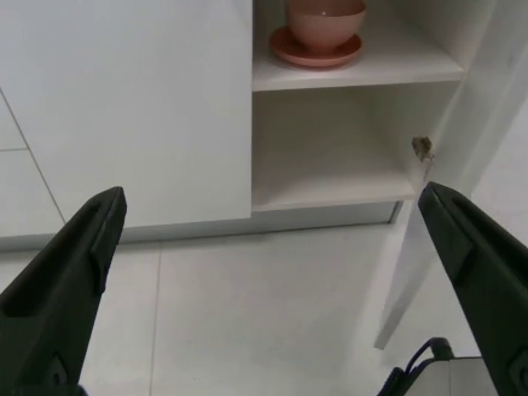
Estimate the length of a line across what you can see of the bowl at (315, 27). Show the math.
Real size: about 12.1 cm
Edge pixels: (289, 27), (359, 27)
Size in the image = 359 - 289 = 70 px
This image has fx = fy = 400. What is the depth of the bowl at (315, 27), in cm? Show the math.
Distance from the camera = focal length * real size / size in the image = 400 * 12.1 / 70 = 69.1 cm
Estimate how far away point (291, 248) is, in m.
0.911
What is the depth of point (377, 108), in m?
1.009
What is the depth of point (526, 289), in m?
0.087
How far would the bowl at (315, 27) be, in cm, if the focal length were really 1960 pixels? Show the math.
Distance from the camera = focal length * real size / size in the image = 1960 * 12.1 / 70 = 338.8 cm
